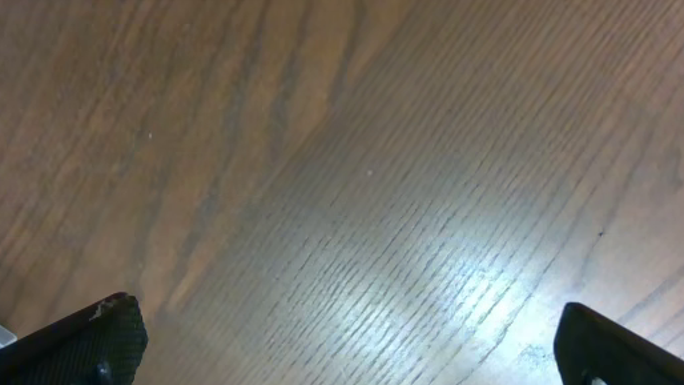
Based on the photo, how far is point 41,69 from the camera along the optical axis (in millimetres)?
199

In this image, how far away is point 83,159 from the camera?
21.2 cm

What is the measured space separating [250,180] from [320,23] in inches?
3.30

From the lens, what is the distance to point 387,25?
202 mm

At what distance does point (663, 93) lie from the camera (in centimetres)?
21.9

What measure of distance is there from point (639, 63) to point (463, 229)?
12.2 centimetres

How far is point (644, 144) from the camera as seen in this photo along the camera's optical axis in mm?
227

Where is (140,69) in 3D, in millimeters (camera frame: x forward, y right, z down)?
(201, -95, -58)

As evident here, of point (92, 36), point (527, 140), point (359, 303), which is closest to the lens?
point (92, 36)

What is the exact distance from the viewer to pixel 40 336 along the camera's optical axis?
71mm

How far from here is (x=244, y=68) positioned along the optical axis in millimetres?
204

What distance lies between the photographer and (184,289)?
23.5 cm

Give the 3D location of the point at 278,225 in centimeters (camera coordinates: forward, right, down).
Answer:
(22.7, -3.3, 1.7)

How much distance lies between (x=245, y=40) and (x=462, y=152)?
4.75 inches

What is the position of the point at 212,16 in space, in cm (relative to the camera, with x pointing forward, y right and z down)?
(19.6, -6.0, -8.1)

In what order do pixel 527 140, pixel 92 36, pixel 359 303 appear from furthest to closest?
pixel 359 303
pixel 527 140
pixel 92 36

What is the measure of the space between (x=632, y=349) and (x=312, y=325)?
0.192m

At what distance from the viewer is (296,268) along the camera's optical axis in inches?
9.25

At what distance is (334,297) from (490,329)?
0.094m

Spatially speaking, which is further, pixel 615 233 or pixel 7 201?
pixel 615 233

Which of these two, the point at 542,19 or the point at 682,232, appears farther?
the point at 682,232

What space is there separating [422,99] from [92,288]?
0.655 feet
